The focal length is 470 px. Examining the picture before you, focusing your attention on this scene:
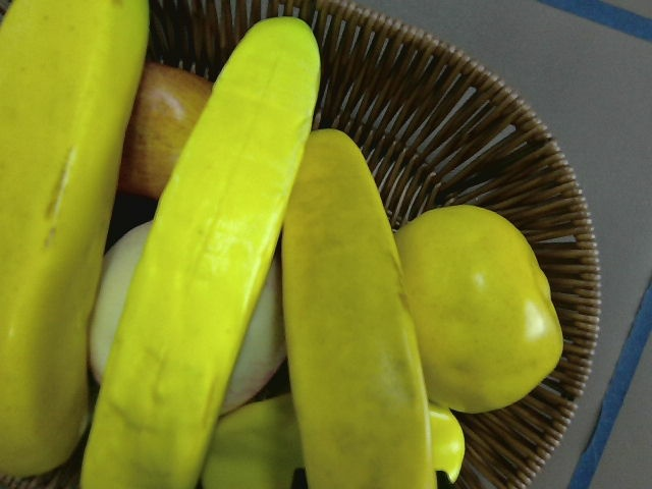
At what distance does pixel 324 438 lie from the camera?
11.5cm

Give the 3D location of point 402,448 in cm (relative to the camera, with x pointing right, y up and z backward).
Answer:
(1.8, -4.8, -11.0)

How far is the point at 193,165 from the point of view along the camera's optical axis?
0.423 ft

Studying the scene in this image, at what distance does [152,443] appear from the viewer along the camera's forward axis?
116 mm

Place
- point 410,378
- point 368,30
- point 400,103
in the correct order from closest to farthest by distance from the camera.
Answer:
point 410,378
point 368,30
point 400,103

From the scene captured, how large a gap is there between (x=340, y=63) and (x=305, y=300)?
0.116m

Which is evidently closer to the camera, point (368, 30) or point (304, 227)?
point (304, 227)

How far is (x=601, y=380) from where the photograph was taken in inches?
9.16

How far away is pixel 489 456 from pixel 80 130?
0.199m

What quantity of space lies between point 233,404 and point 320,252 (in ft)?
0.213

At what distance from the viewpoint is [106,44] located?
0.456 feet

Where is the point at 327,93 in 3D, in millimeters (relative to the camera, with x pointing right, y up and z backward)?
(0, 67, -211)

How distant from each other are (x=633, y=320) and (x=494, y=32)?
15.6 centimetres

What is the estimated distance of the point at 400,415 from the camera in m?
0.112

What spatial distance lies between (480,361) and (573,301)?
0.064 meters

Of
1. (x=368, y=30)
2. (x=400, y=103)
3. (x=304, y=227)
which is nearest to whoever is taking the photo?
(x=304, y=227)

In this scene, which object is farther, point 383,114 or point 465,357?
point 383,114

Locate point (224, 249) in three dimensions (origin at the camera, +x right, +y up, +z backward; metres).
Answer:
(-0.027, -0.002, -0.123)

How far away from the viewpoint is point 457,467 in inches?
7.04

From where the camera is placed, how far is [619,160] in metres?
0.227

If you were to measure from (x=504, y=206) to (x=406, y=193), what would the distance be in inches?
1.72

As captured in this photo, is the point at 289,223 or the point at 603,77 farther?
the point at 603,77

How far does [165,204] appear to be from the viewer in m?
0.125
